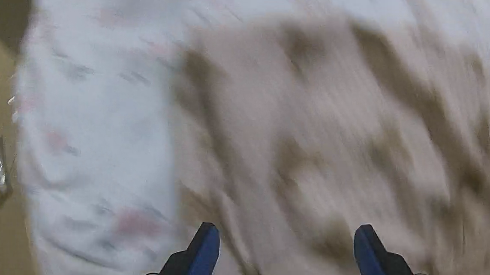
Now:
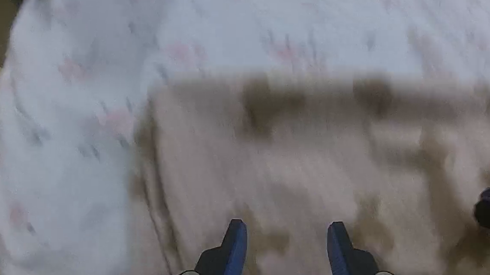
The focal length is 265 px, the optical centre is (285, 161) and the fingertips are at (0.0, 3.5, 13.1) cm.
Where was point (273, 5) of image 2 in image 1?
out of view
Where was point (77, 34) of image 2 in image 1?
out of view
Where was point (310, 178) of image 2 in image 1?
[339, 106]
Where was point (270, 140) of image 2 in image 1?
[305, 75]
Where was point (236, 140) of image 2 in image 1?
[277, 74]
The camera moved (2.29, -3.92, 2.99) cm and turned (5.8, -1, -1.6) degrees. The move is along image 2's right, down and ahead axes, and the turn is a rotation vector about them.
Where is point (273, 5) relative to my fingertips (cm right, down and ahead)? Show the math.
Match in image 1: out of view, so can't triangulate
Estimated depth ≈ 21.1 cm
Right of the camera ≈ -1.1 cm
Down from the camera ≈ -14.3 cm
From the fingertips = (right, down, depth) - fingertips = (-1.1, -14.3, 21.1) - (0.0, 3.5, 13.1) = (-1.1, -17.8, 8.0) cm
Would the fingertips close on that exact spot? no
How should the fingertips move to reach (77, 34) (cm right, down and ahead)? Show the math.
Match in image 1: out of view, so can't triangulate
Estimated depth ≈ 16.7 cm
Right of the camera ≈ -19.2 cm
Down from the camera ≈ -11.8 cm
From the fingertips = (right, down, depth) - fingertips = (-19.2, -11.8, 16.7) - (0.0, 3.5, 13.1) = (-19.2, -15.3, 3.6) cm
Would the fingertips close on that exact spot? no
